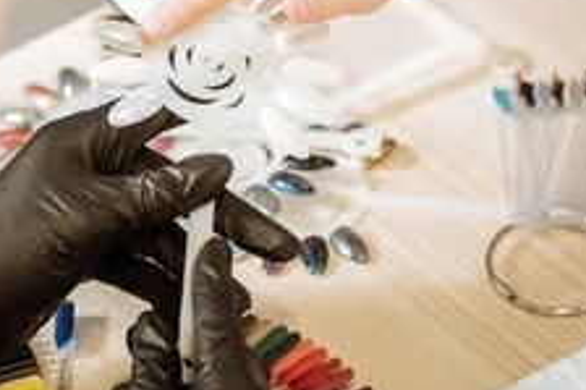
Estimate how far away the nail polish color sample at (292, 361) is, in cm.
81.2
